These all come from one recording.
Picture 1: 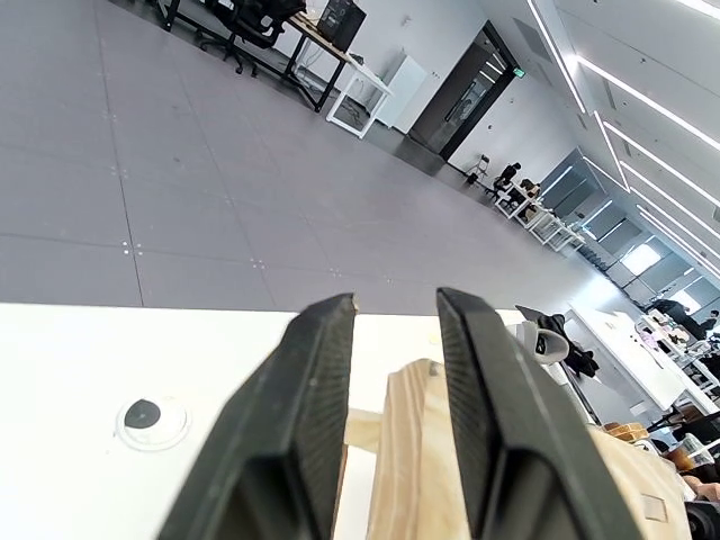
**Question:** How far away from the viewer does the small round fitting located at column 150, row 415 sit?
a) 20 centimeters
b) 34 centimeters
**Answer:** b

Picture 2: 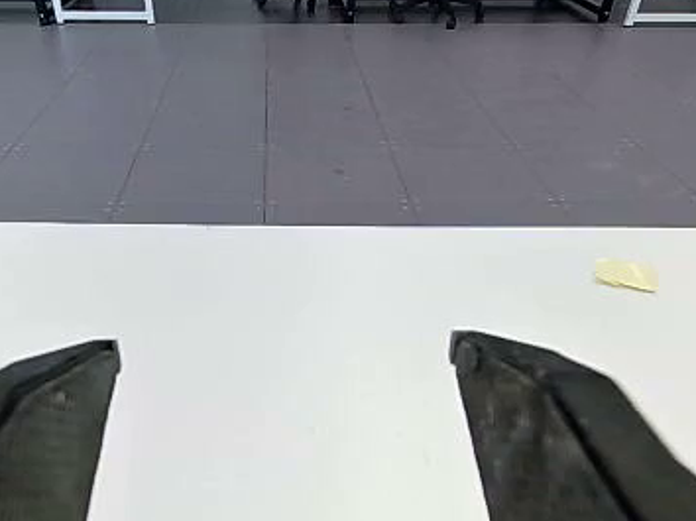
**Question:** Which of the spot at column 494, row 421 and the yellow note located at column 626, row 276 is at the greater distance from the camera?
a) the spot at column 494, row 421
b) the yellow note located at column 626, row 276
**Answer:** b

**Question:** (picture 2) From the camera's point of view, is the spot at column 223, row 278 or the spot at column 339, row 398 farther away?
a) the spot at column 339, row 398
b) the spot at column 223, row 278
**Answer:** b

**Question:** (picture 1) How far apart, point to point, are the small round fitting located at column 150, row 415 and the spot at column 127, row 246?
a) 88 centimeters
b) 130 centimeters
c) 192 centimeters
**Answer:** b

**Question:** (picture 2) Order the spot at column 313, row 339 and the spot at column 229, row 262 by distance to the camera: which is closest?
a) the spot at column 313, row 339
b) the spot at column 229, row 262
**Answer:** a

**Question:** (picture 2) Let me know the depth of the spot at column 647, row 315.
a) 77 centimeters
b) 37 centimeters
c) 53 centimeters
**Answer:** b

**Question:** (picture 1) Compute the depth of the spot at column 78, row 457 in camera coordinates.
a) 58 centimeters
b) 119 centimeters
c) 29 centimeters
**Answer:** c

